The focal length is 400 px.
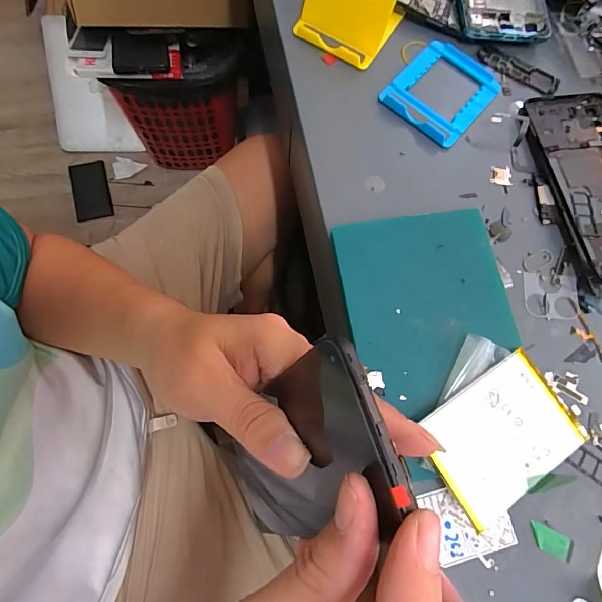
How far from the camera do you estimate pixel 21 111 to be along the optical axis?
113.0 cm

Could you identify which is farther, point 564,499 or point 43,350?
point 43,350

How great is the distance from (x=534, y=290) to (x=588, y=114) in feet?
0.538

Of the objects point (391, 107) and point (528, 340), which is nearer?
point (528, 340)

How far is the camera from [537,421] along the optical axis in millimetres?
239

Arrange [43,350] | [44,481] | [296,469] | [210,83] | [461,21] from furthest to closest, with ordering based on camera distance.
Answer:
[210,83] → [43,350] → [461,21] → [44,481] → [296,469]

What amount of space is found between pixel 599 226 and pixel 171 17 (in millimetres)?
758

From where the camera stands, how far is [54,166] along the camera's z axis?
1096mm

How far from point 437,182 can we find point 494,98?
0.318 ft

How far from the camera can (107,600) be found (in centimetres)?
39.5

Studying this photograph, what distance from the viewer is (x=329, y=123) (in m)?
0.325

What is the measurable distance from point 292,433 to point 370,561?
64 mm

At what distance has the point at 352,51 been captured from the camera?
0.325 metres

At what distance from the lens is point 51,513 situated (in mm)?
287

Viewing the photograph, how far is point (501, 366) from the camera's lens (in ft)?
0.807

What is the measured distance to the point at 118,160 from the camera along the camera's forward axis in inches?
43.71

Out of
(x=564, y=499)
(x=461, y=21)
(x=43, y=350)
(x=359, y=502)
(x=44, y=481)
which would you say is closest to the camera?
(x=359, y=502)

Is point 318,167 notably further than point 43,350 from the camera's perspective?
No

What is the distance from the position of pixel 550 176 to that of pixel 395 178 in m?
0.120

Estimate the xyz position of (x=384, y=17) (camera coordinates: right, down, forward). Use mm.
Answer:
(66, -222, 313)

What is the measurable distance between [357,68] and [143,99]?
0.652m

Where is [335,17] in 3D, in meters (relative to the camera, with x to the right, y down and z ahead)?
(0.028, -0.230, 0.326)

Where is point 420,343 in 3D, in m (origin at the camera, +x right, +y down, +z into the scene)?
(0.076, 0.027, 0.254)
